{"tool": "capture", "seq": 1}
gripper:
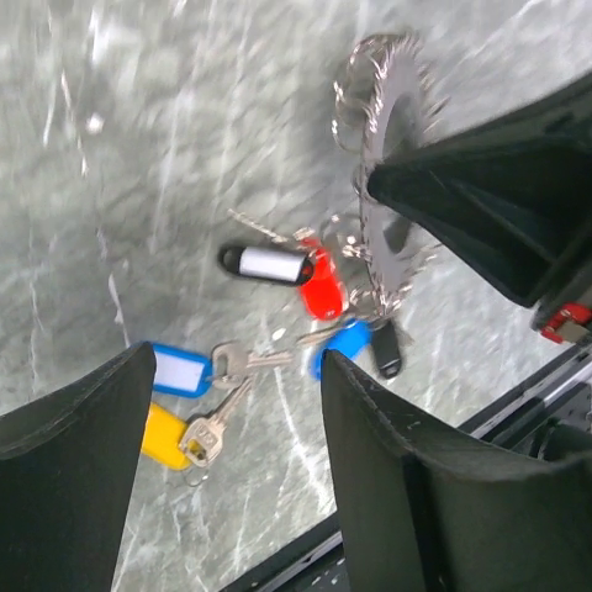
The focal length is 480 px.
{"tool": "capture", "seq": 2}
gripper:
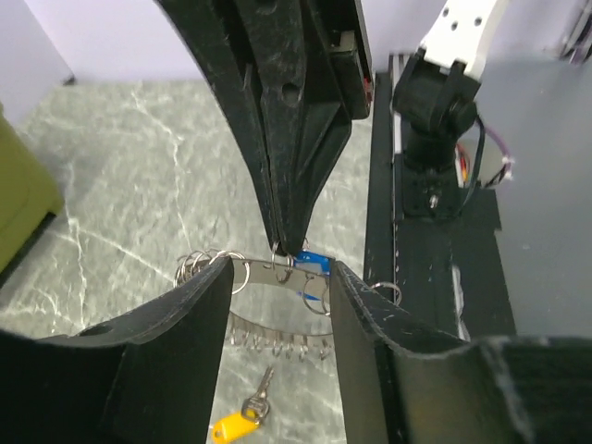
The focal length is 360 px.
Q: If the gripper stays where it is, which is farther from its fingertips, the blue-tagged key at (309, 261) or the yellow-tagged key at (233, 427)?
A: The yellow-tagged key
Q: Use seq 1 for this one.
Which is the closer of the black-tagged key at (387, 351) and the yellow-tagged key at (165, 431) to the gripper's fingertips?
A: The yellow-tagged key
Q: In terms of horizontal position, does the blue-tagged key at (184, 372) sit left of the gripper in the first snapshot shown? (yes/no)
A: Yes
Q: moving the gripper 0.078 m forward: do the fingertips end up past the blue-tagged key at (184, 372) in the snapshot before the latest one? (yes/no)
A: Yes
